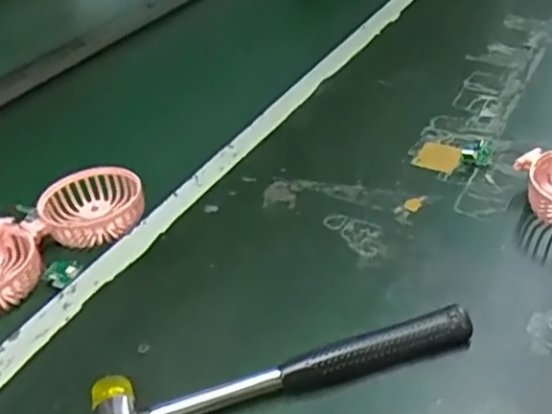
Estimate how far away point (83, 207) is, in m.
0.59
